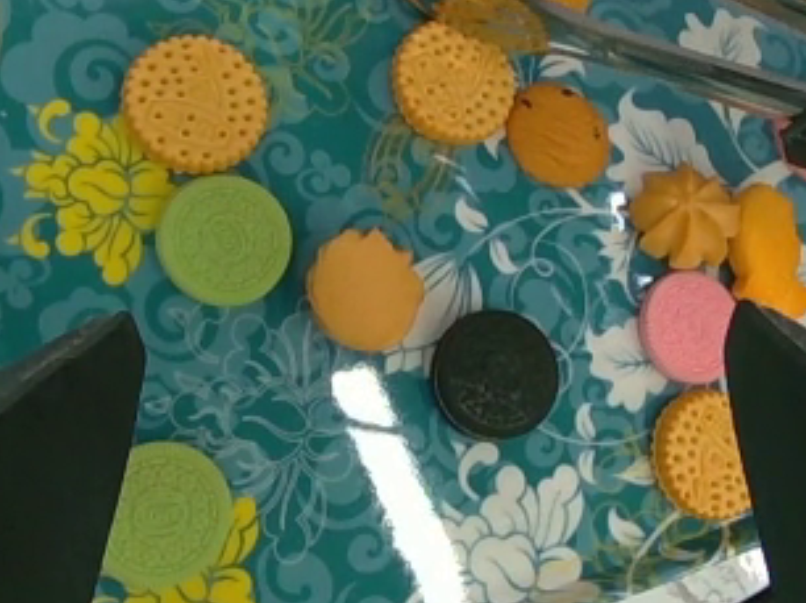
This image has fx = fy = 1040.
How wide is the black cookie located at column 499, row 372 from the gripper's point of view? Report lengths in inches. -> 1.9 inches
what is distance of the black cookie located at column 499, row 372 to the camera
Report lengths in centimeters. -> 35.9 centimeters
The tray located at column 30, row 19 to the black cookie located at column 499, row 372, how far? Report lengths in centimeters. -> 19.9 centimeters
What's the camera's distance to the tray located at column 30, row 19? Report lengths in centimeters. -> 34.4 centimeters
